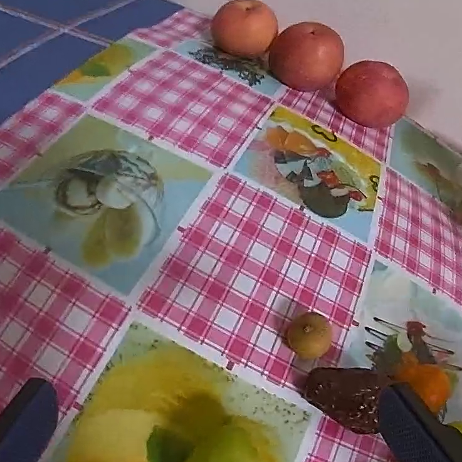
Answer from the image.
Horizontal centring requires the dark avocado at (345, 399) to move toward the left.
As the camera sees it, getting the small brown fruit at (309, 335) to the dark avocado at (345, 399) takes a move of 1.7 cm right, 3.2 cm down and 1.8 cm back.
